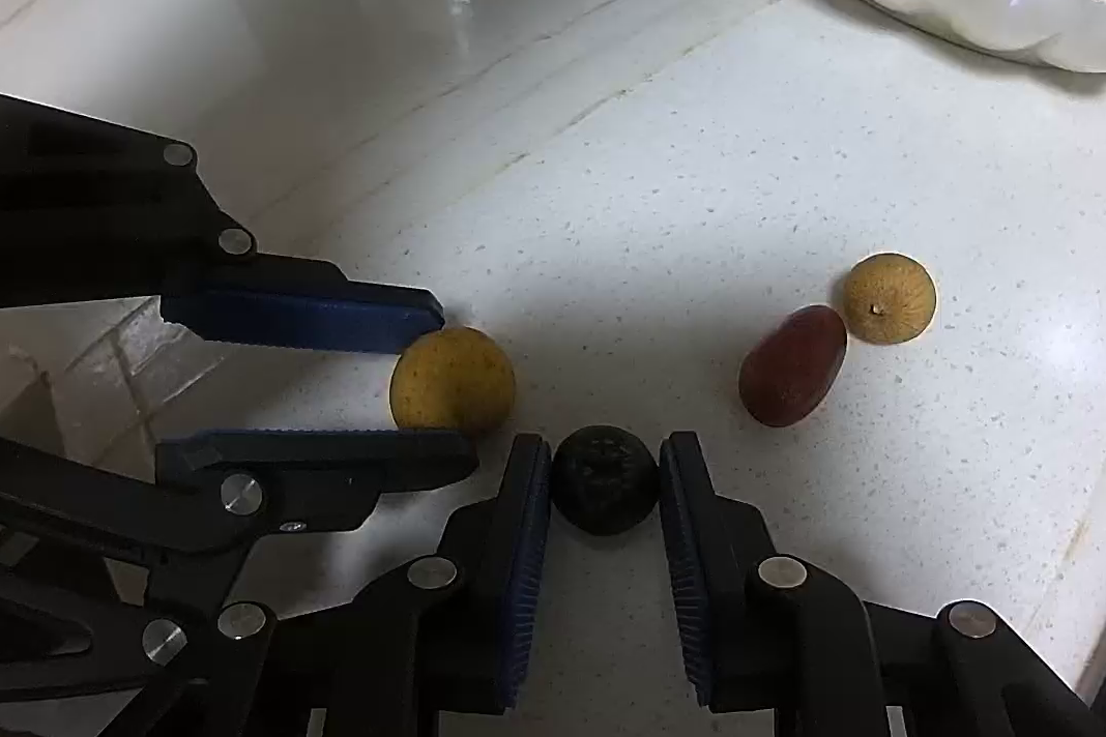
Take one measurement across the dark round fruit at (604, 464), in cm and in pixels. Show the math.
Actual size ≈ 2.2 cm
Edges: (604, 425), (604, 535)
Size in the image = 535 - 425 = 110 px
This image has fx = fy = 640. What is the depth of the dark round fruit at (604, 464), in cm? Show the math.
Depth = focal length × actual size / size in the image = 640 × 2.2 / 110 = 12.8 cm
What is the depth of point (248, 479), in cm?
8.6
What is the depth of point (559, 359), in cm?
15.0
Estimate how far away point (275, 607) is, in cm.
11.3
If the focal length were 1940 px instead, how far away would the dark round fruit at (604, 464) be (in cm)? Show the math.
Depth = focal length × actual size / size in the image = 1940 × 2.2 / 110 = 38.8 cm
